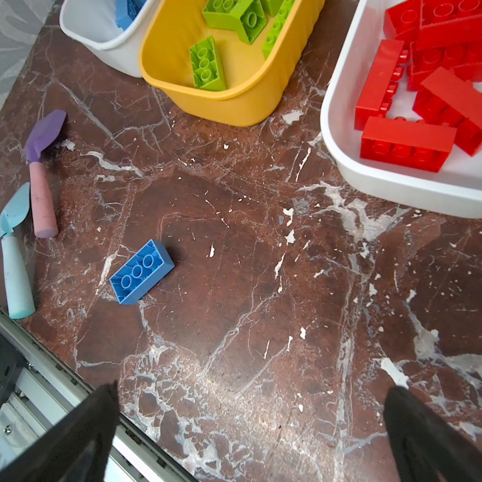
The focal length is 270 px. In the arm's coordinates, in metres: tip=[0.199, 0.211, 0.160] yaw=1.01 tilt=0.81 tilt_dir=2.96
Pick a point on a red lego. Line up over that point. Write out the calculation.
Red lego: pixel (448, 101)
Where the gripper would land: (308, 354)
Error right in the picture ≈ 0.121 m
Error up in the picture ≈ 0.175 m
Picture right, in the arm's axes = (cos(yaw), sin(yaw)) = (cos(1.01), sin(1.01)) = (0.532, 0.847)
Picture up, in the arm's axes = (-sin(yaw), cos(yaw)) = (-0.847, 0.532)
Move = error right × picture right + error up × picture up = 0.121 × (0.532, 0.847) + 0.175 × (-0.847, 0.532) = (-0.084, 0.196) m
Goal = tip + move = (0.199, 0.211) + (-0.084, 0.196) = (0.115, 0.407) m
Distance to move = √((-0.084)² + 0.196²) = 0.213 m
Lined up before the move (within 0.02 m)? 0.213 ≥ 0.02, so no
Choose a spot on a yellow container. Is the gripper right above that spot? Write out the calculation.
Yellow container: pixel (242, 104)
Where the gripper would land: (308, 354)
Error right in the picture ≈ -0.041 m
Error up in the picture ≈ 0.210 m
Picture right, in the arm's axes = (cos(yaw), sin(yaw)) = (cos(1.01), sin(1.01)) = (0.532, 0.847)
Picture up, in the arm's axes = (-sin(yaw), cos(yaw)) = (-0.847, 0.532)
Move = error right × picture right + error up × picture up = -0.041 × (0.532, 0.847) + 0.210 × (-0.847, 0.532) = (-0.200, 0.077) m
Goal = tip + move = (0.199, 0.211) + (-0.200, 0.077) = (-0.001, 0.288) m
Distance to move = √((-0.200)² + 0.077²) = 0.214 m
Lined up (within 0.02 m)? 0.214 ≥ 0.02, so no
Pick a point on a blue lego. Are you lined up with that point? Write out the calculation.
Blue lego: pixel (149, 265)
Where the gripper would land: (308, 354)
Error right in the picture ≈ -0.159 m
Error up in the picture ≈ 0.080 m
Picture right, in the arm's axes = (cos(yaw), sin(yaw)) = (cos(1.01), sin(1.01)) = (0.532, 0.847)
Picture up, in the arm's axes = (-sin(yaw), cos(yaw)) = (-0.847, 0.532)
Move = error right × picture right + error up × picture up = -0.159 × (0.532, 0.847) + 0.080 × (-0.847, 0.532) = (-0.152, -0.092) m
Goal = tip + move = (0.199, 0.211) + (-0.152, -0.092) = (0.047, 0.119) m
Distance to move = √((-0.152)² + (-0.092)²) = 0.178 m
Lined up (within 0.02 m)? 0.178 ≥ 0.02, so no
